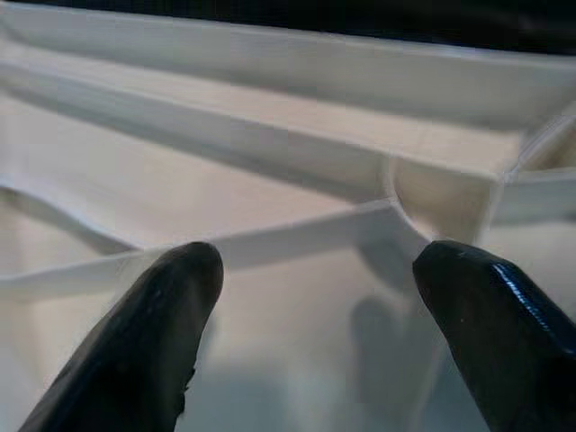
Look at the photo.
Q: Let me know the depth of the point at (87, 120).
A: 22.2 cm, roughly.
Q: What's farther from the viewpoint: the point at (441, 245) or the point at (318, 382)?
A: It would be the point at (318, 382).
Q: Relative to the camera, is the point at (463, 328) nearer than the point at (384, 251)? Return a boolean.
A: true
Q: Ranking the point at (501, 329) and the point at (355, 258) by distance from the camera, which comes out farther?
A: Farther: the point at (355, 258)
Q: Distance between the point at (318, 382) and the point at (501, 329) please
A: ~7.5 cm
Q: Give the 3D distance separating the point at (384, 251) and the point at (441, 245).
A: roughly 4.0 cm
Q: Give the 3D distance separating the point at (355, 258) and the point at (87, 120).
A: 18.7 cm or so.
